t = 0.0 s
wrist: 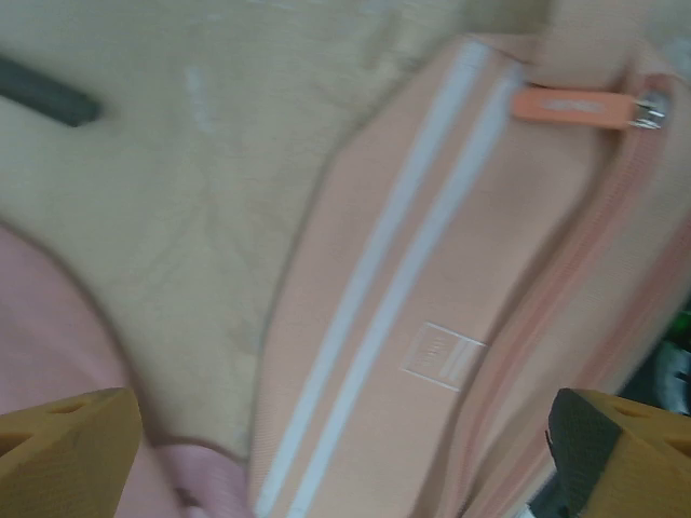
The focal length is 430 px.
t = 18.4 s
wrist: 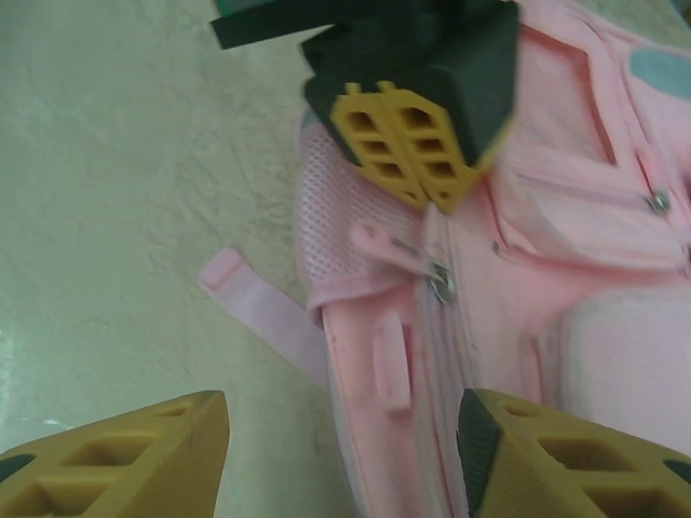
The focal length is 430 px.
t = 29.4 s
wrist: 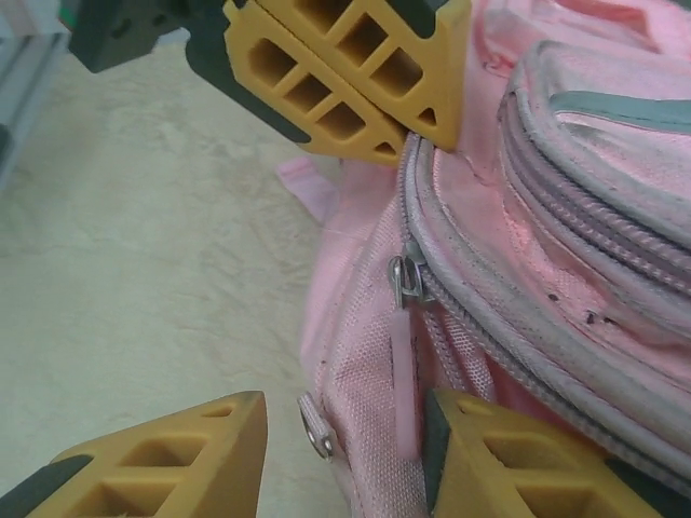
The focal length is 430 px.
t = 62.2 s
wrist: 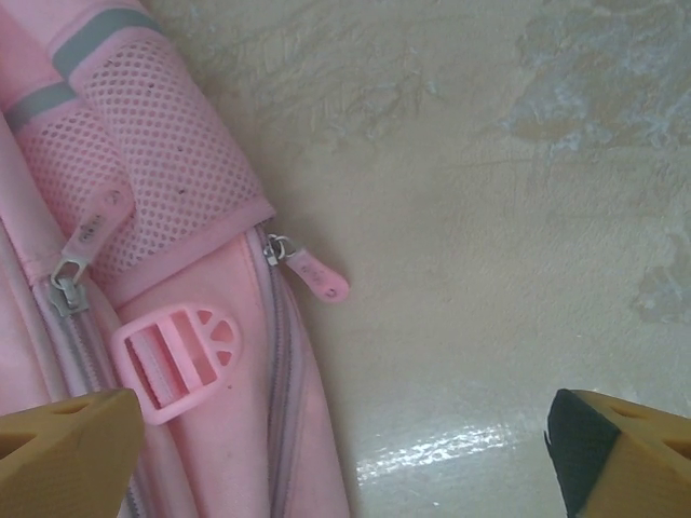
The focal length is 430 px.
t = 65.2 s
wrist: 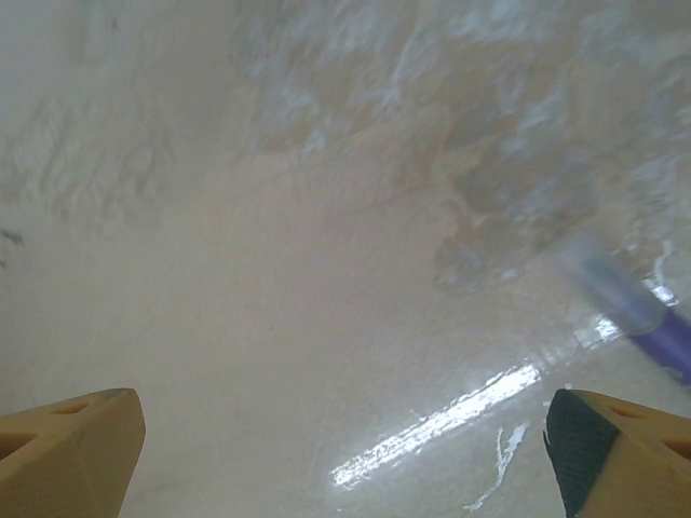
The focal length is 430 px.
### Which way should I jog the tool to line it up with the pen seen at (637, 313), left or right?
From what I can see, right.

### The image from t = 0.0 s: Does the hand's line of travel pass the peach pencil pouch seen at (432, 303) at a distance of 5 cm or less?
yes

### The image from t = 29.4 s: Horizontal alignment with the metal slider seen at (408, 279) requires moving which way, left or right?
Right, I think.

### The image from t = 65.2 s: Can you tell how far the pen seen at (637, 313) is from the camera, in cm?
13.7 cm, roughly.

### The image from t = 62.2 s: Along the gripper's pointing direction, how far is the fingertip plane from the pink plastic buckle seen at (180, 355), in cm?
Estimated 4.0 cm.

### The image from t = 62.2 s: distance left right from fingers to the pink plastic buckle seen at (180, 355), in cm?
It's 5.5 cm left.

